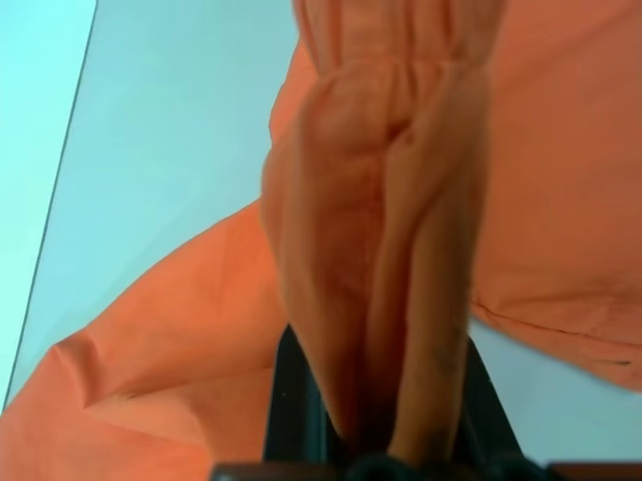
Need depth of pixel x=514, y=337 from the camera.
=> 15.6 centimetres
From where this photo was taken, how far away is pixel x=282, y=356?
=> 7.0 centimetres
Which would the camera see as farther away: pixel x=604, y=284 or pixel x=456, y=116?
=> Pixel x=604, y=284
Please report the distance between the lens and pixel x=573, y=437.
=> 14.7 centimetres
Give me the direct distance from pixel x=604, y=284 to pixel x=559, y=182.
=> 4.2 centimetres
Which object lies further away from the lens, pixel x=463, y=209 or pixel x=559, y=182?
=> Pixel x=559, y=182
